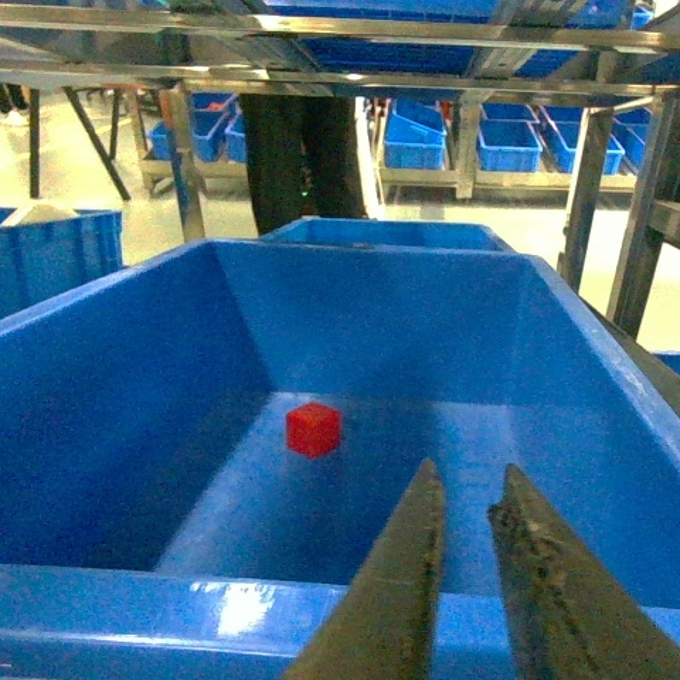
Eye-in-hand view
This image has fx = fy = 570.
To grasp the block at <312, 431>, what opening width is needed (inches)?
1.9
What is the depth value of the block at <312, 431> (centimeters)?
50.5
